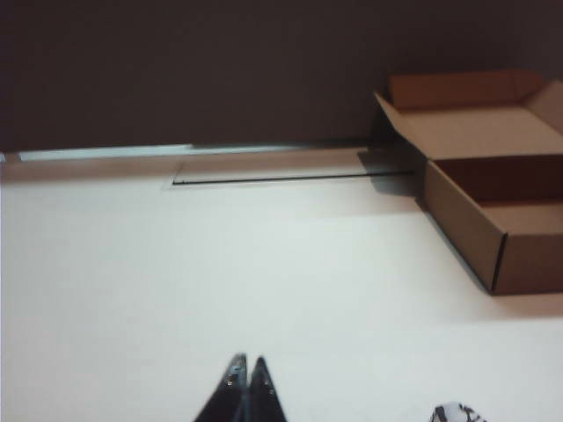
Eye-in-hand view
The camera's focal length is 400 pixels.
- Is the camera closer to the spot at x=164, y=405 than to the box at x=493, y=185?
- yes
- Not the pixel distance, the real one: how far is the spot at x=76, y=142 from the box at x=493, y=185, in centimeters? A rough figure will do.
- 69 cm
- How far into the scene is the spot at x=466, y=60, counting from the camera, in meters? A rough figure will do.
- 0.67 m
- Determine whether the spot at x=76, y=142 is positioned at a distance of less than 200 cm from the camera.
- yes
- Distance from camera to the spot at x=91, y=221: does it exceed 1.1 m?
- no
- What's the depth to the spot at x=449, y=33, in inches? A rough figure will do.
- 25 in
